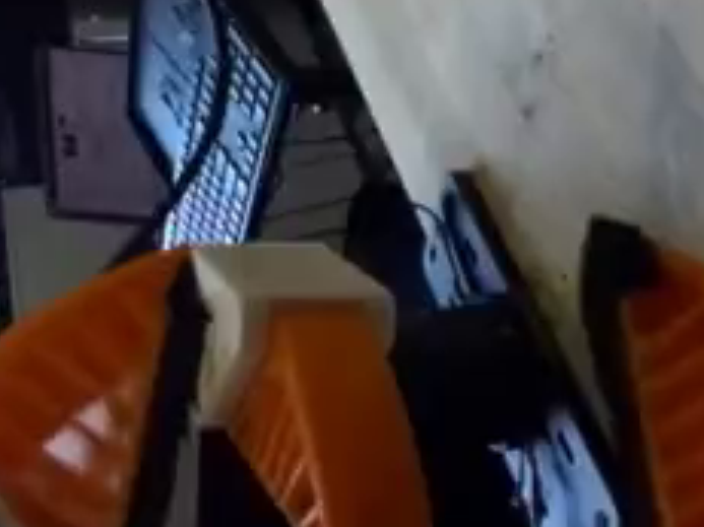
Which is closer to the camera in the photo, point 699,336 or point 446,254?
point 699,336

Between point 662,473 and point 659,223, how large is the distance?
247 mm

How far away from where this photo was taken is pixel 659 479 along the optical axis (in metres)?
0.161

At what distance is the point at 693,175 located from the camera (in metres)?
0.374

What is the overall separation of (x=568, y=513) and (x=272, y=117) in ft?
1.740

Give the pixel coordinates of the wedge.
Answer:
(345, 473)

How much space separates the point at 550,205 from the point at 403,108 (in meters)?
0.174

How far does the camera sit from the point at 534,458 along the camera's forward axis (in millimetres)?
484

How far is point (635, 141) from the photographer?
0.407 metres

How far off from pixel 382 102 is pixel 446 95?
97 millimetres

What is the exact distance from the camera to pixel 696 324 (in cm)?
18.1

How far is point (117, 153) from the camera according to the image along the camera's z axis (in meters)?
1.801

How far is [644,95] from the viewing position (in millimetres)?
398

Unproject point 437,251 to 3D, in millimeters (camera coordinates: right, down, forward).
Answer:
(44, -6, 573)

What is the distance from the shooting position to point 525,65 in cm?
48.4

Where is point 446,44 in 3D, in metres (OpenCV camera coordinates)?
(0.048, -0.111, 0.562)

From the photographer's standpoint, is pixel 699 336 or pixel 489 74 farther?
pixel 489 74
